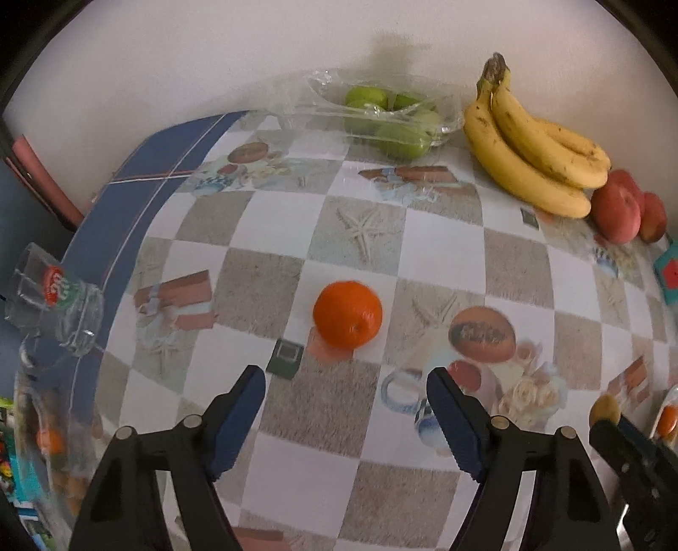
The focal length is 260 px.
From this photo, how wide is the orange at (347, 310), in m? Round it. 0.04 m
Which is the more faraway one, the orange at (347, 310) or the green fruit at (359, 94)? the green fruit
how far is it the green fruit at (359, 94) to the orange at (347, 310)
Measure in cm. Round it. 27 cm
